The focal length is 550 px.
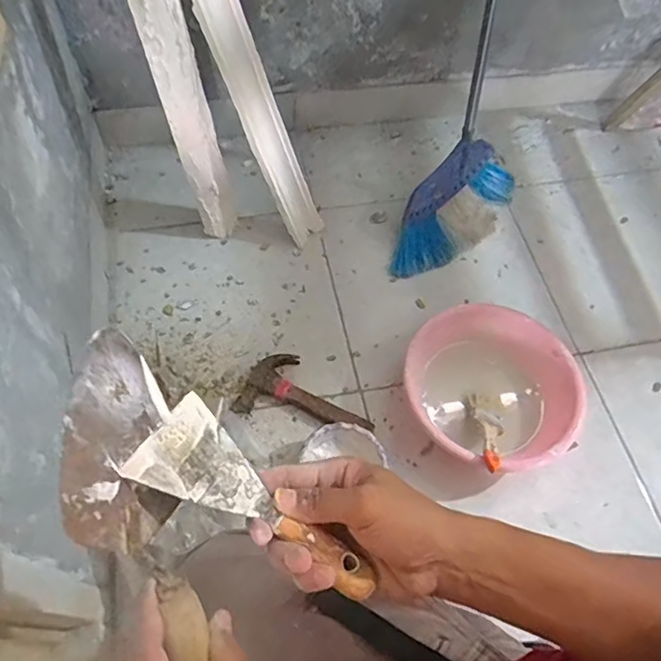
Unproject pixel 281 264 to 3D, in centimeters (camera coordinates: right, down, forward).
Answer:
(-9.3, -12.6, 103.4)

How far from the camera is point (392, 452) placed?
2.840 ft

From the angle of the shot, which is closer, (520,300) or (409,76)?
(520,300)

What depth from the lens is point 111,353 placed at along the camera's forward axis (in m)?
0.344

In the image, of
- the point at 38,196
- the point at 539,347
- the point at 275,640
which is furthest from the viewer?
the point at 539,347

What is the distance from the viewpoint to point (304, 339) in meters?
0.961

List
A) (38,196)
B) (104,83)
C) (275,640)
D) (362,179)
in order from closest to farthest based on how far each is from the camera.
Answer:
(275,640)
(38,196)
(104,83)
(362,179)

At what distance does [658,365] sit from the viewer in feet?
3.191

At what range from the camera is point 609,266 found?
1.087 m

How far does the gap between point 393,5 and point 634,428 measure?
0.863 metres

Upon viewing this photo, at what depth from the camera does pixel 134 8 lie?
0.728 meters

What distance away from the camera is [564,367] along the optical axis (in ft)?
2.861

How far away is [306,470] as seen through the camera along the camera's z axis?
1.231 ft

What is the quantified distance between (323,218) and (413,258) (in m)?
0.205

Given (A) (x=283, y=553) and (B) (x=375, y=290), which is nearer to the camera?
(A) (x=283, y=553)

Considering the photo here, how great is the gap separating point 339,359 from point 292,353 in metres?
0.081

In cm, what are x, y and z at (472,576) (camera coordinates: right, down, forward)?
(9.3, 16.0, 35.6)

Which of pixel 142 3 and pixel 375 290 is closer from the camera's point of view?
pixel 142 3

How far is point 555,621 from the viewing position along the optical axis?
34.9 cm

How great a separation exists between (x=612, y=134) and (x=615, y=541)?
90.7cm

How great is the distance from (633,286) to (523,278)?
23.0cm

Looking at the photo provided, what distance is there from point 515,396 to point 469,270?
0.295 meters

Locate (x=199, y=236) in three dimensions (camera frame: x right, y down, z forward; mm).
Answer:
(-253, -181, 1054)
